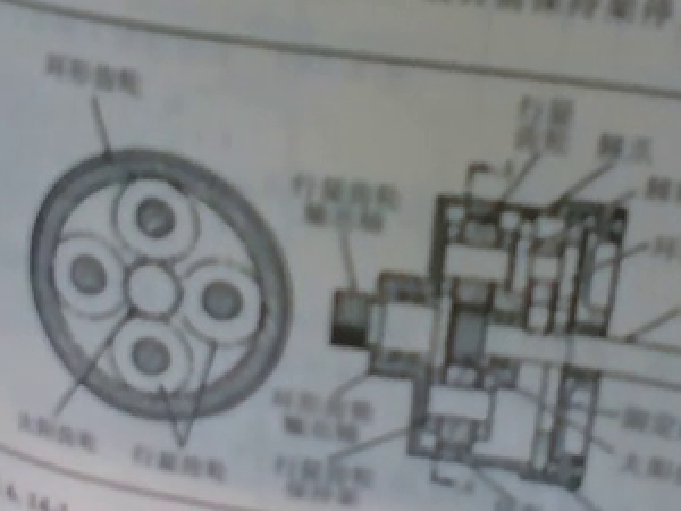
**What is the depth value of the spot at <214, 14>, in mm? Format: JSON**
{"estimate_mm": 137}

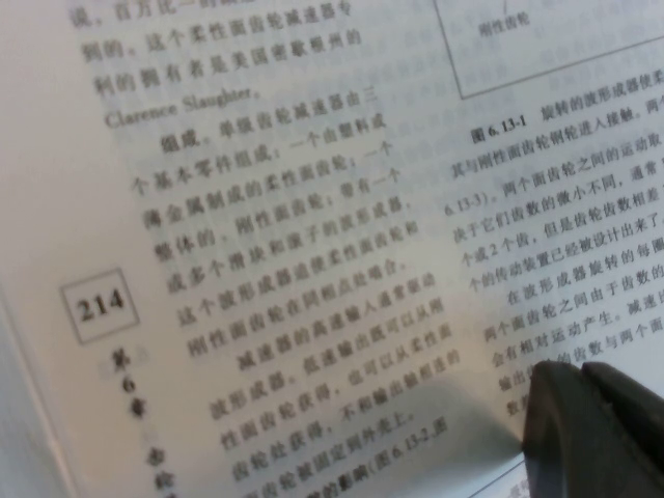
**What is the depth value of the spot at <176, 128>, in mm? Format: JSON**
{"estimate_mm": 100}

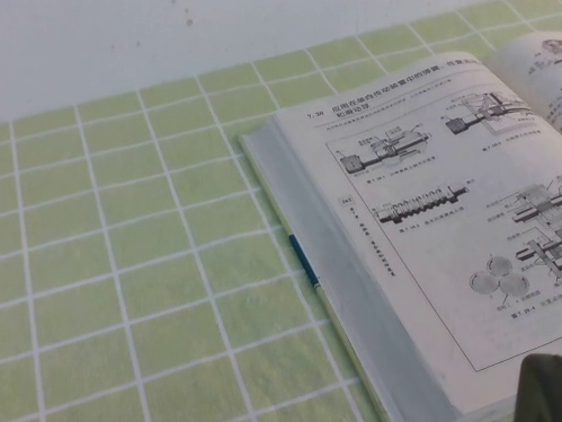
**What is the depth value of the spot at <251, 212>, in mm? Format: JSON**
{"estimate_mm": 435}

